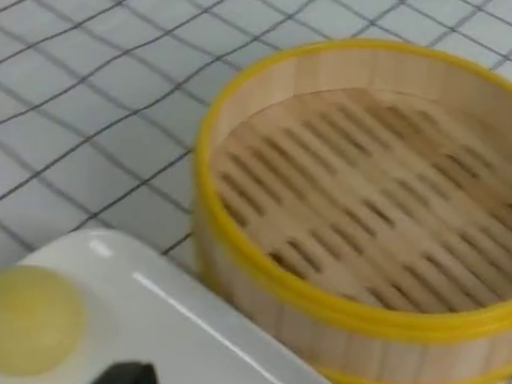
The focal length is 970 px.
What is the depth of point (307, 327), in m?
0.478
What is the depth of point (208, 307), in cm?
50.8
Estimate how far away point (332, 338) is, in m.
0.476
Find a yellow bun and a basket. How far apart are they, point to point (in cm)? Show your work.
Yellow bun: pixel (22, 308), depth ≈ 46.6 cm
Basket: pixel (393, 217), depth ≈ 56.2 cm
Offset across the image ≈ 18.6 cm
Depth offset = 56.2 − 46.6 = 9.6 cm
Distance = √(offset across the image² + depth offset²) = √(18.6² + 9.6²) = 20.9 cm
